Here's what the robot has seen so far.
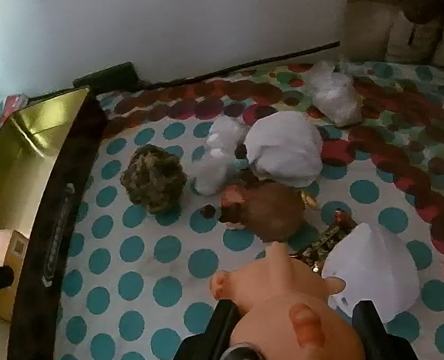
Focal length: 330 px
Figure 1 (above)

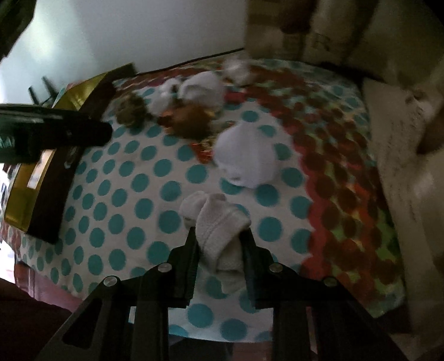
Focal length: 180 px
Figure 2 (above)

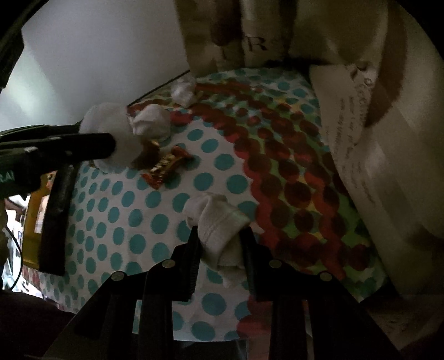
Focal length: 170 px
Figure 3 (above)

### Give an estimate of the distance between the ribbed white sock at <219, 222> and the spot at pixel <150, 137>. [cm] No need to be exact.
19

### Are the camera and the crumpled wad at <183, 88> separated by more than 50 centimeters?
no

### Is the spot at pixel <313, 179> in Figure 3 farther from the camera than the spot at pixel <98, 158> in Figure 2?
no

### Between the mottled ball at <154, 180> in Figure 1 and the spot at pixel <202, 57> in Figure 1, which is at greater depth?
spot at pixel <202, 57> in Figure 1

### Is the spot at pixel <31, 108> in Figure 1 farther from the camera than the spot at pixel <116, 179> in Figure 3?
yes

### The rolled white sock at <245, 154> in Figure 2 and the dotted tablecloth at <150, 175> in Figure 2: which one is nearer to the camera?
rolled white sock

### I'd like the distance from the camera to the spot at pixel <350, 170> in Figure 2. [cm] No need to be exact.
18

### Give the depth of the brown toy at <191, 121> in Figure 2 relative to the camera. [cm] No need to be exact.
20

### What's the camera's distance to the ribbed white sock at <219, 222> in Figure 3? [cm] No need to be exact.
10

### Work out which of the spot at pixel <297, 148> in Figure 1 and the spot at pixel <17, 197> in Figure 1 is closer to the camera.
spot at pixel <297, 148> in Figure 1

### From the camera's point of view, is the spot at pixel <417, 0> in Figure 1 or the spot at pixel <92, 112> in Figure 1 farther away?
spot at pixel <92, 112> in Figure 1

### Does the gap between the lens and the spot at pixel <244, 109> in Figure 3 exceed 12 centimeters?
yes

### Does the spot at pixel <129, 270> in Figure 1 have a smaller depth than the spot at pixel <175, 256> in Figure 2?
no

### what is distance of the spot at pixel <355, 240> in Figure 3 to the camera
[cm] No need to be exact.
13

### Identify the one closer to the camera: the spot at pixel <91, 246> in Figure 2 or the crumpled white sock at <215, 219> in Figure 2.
crumpled white sock at <215, 219> in Figure 2

